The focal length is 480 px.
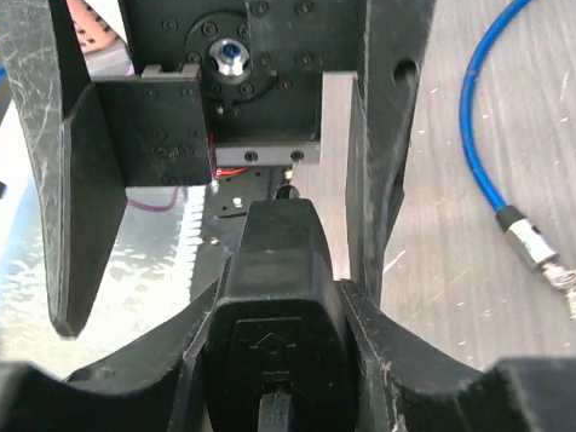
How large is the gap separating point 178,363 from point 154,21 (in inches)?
5.51

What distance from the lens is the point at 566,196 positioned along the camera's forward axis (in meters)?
0.419

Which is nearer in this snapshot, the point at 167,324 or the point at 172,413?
the point at 172,413

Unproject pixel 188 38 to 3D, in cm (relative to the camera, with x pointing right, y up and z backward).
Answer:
(-3.7, 6.6, -17.8)

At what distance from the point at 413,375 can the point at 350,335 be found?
32 mm

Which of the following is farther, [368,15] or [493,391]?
[368,15]

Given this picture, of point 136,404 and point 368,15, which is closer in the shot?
point 136,404

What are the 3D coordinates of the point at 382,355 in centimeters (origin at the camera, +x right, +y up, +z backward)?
(1.7, -2.5, -8.5)

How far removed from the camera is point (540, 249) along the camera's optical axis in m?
0.384

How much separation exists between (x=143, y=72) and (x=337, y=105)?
1.375 ft

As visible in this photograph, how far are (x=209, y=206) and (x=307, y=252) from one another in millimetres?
481

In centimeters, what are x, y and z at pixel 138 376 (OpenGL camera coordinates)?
(-2.3, -2.5, -7.2)

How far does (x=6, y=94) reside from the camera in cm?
96.3

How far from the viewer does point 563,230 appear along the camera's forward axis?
406 mm

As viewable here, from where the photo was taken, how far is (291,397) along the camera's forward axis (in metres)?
0.087

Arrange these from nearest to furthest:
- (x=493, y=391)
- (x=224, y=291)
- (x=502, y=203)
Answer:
(x=493, y=391) → (x=224, y=291) → (x=502, y=203)

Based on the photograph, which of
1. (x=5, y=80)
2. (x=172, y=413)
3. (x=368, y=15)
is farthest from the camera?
(x=5, y=80)

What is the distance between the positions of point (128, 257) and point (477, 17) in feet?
1.673

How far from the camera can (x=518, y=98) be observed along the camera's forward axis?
1.592 feet

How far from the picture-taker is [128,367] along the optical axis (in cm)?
7.7

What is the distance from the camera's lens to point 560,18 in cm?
51.1

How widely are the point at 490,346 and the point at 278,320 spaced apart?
355 millimetres

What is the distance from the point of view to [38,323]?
60.4 cm
